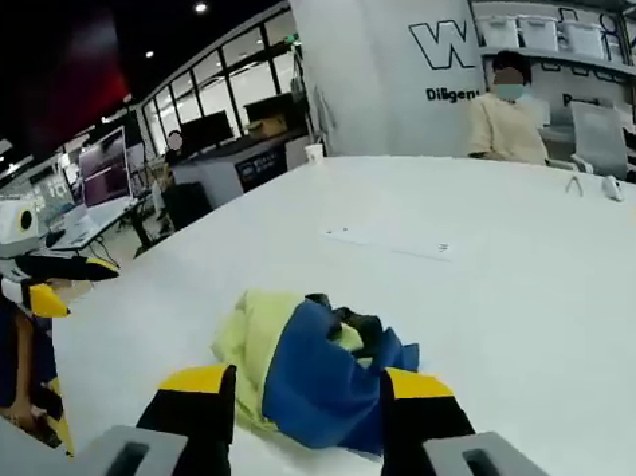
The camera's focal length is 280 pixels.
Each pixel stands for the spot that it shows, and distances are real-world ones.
Question: need distance the spot at pixel 172,184 to the spot at pixel 306,122
Round it. Reply in plain English.
Answer: 164 cm

Question: need distance the spot at pixel 226,398 to the spot at pixel 322,69
Round it. Reply in plain English.
Answer: 289 cm

Question: need distance the spot at pixel 216,242 to the spot at pixel 318,219
Round it. Reply in plain English.
Answer: 25 cm

Question: Is the camera more than 460 cm away from the spot at pixel 322,69? Reply YES or NO.
Answer: NO

Question: Give me the depth of the spot at pixel 226,398. Round it. Reply in plain English.
Answer: Close to 8 cm.

